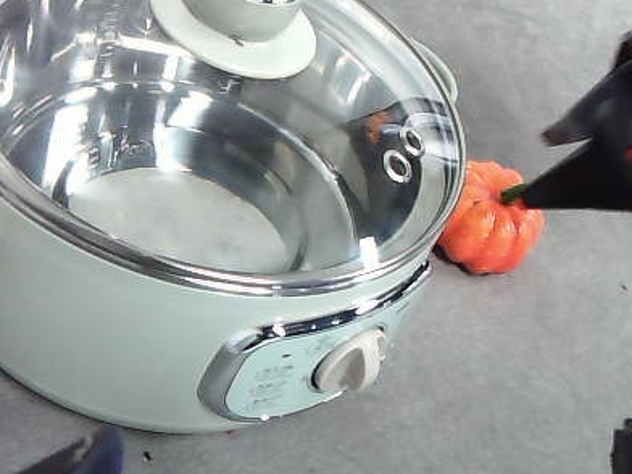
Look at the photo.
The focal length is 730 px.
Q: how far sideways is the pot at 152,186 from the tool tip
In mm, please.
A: 134 mm left or so.
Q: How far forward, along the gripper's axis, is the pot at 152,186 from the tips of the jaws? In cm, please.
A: Something like 32.9 cm.
